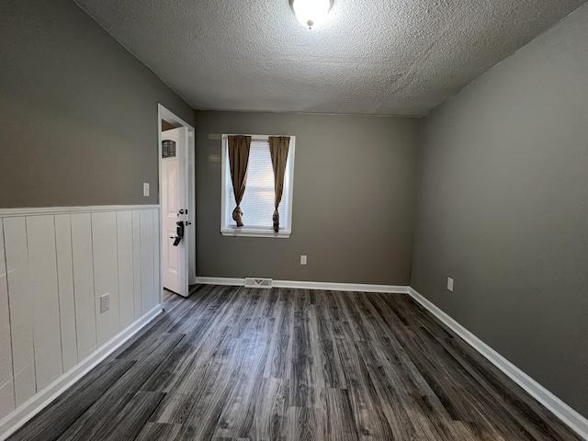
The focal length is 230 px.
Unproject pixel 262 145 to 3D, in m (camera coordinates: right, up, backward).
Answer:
(-0.44, 1.03, -3.14)

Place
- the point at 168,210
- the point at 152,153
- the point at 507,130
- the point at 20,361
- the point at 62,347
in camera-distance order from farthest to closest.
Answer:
the point at 168,210 → the point at 152,153 → the point at 507,130 → the point at 62,347 → the point at 20,361

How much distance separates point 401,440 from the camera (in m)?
1.15

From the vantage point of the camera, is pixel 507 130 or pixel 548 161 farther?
pixel 507 130

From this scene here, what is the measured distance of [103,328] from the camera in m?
1.66

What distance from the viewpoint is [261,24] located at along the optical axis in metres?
1.50

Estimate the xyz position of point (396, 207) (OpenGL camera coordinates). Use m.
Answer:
(1.41, 0.18, -3.14)

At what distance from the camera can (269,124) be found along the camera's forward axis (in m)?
3.07

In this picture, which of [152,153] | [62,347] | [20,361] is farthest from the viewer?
[152,153]

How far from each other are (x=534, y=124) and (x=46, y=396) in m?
3.44

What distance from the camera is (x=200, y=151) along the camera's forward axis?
312 cm

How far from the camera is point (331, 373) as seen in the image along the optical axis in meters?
1.60

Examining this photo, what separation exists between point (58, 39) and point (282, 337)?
2.51m

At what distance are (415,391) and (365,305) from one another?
1.29 m

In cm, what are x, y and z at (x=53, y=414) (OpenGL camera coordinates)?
(-129, -104, -122)

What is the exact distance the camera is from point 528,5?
129 centimetres

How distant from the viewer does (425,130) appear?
2961 millimetres

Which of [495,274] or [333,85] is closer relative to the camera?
[495,274]

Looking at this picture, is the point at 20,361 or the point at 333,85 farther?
the point at 333,85

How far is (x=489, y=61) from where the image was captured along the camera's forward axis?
1817 mm

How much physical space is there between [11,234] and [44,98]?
2.41 feet

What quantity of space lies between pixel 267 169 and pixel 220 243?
1.24m

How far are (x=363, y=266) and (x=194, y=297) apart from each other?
2257 millimetres
